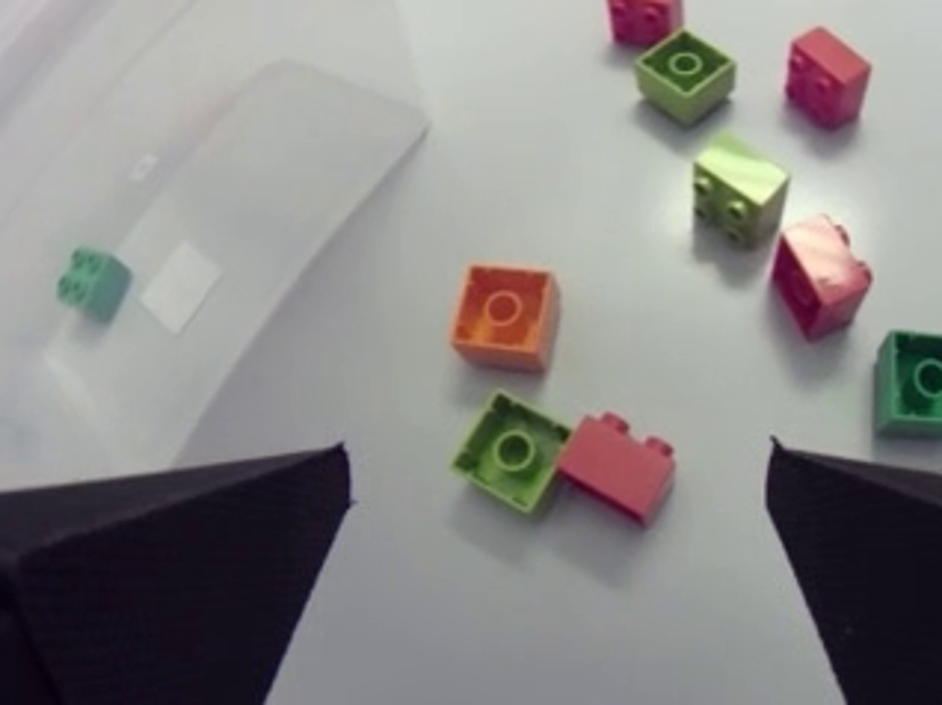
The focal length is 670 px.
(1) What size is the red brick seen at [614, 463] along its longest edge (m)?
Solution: 0.033
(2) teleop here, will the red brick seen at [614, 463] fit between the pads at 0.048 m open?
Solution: Yes
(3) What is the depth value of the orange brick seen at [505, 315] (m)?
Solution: 0.242
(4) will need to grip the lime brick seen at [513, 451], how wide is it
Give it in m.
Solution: 0.032
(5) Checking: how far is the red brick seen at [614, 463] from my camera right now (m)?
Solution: 0.194
